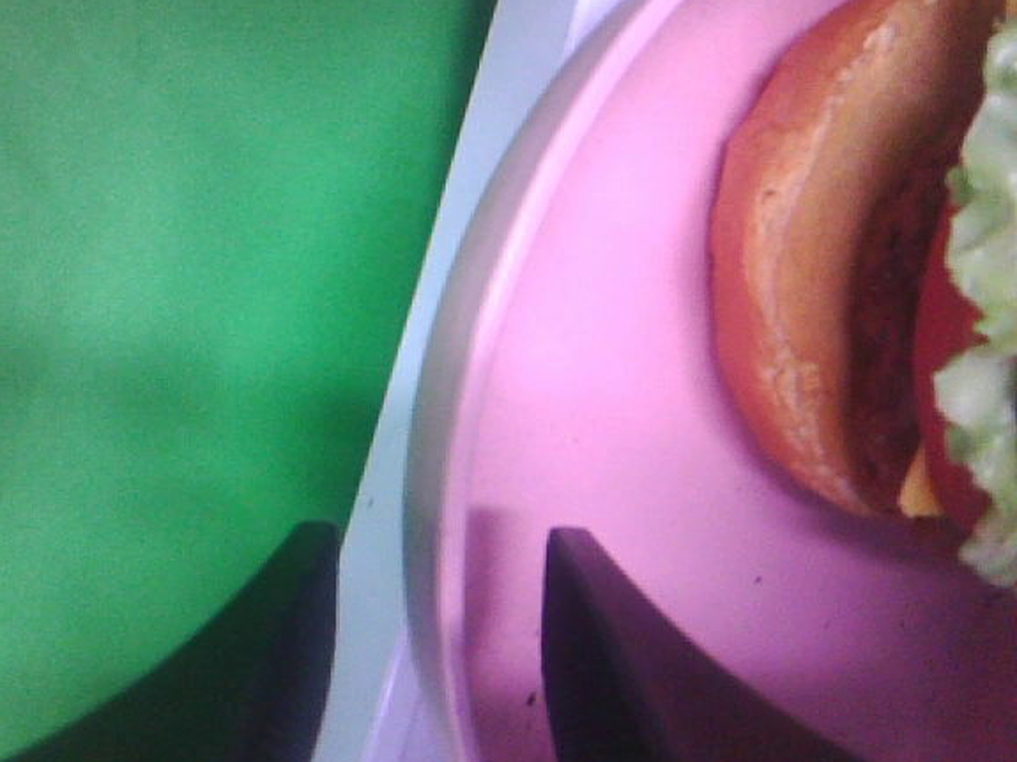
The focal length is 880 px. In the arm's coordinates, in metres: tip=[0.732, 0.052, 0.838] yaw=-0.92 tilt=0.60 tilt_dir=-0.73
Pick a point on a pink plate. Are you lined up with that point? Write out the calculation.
Pink plate: pixel (575, 407)
Spot straight below the gripper: (453, 589)
Gap right in the picture ~ 0.042 m
Gap up in the picture ~ 0.012 m
Picture right, in the arm's axes = (cos(yaw), sin(yaw)) = (cos(-0.92), sin(-0.92)) = (0.606, -0.796)
Picture up, in the arm's axes = (-sin(yaw), cos(yaw)) = (0.796, 0.606)
Move = gap right * picture right + gap up * picture up = 0.042 * (0.606, -0.796) + 0.012 * (0.796, 0.606) = (0.035, -0.026) m
Target = tip + move = (0.732, 0.052) + (0.035, -0.026) = (0.767, 0.026) m
Distance to move = sqrt(0.035**2 + (-0.026)**2) = 0.044 m
Lined up (within 0.02 m)? 0.044 >= 0.02, so no
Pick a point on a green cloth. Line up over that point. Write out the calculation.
Green cloth: pixel (165, 177)
Spot straight below the gripper: (453, 589)
Gap right in the picture ~ -0.010 m
Gap up in the picture ~ 0.050 m
Picture right, in the arm's axes = (cos(yaw), sin(yaw)) = (cos(-0.92), sin(-0.92)) = (0.606, -0.796)
Picture up, in the arm's axes = (-sin(yaw), cos(yaw)) = (0.796, 0.606)
Move = gap right * picture right + gap up * picture up = -0.010 * (0.606, -0.796) + 0.050 * (0.796, 0.606) = (0.034, 0.038) m
Target = tip + move = (0.732, 0.052) + (0.034, 0.038) = (0.766, 0.090) m
Distance to move = sqrt(0.034**2 + 0.038**2) = 0.051 m
Lined up already (within 0.02 m)? 0.051 >= 0.02, so no
